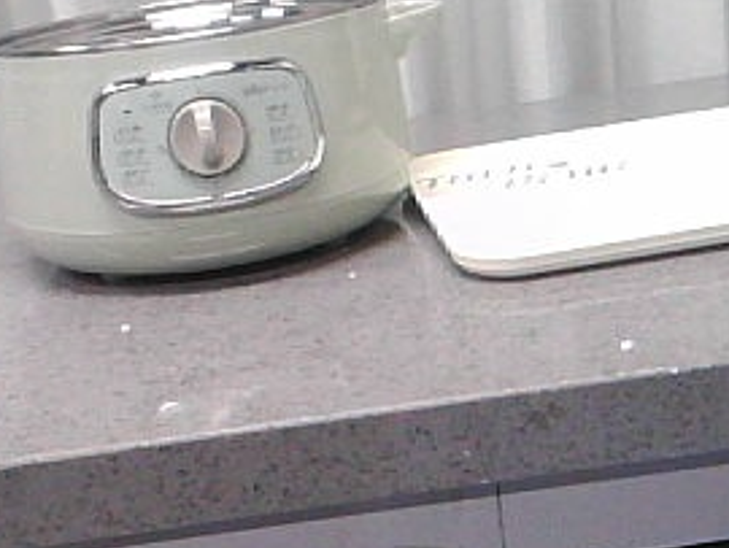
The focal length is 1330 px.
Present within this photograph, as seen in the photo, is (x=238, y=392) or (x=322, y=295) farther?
(x=322, y=295)

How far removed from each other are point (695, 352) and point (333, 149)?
0.815 feet

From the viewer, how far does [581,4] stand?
114.4 centimetres

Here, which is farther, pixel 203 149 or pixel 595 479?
pixel 203 149

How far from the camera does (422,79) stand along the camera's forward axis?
1.148 metres

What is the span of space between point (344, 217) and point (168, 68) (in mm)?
127

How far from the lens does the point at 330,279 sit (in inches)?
27.57

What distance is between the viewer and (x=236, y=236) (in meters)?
0.700

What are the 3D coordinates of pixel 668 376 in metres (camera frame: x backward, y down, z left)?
(-0.530, 0.041, -0.120)

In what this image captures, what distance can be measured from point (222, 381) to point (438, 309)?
0.115m

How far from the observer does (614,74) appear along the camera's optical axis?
1.170 meters

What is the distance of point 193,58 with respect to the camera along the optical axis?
0.678 m

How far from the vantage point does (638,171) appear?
2.700 feet

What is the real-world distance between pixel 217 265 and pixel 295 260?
4.8 centimetres

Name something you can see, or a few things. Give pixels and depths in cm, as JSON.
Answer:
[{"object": "pot", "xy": [193, 136], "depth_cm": 67.4}]

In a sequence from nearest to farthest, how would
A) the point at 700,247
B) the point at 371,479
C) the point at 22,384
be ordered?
the point at 371,479 < the point at 22,384 < the point at 700,247

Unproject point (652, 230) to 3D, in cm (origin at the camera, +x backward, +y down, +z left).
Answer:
(-67.5, -2.1, -14.4)

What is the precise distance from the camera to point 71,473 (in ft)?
1.729
